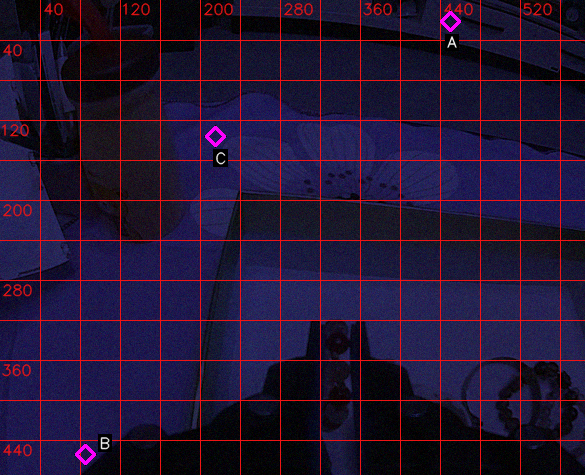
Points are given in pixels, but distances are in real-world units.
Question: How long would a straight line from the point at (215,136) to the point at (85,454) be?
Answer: Around 29.3 cm.

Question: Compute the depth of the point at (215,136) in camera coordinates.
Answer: Around 35.7 cm.

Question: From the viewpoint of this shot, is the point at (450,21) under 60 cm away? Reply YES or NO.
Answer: NO.

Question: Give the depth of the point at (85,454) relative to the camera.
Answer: Around 17.6 cm.

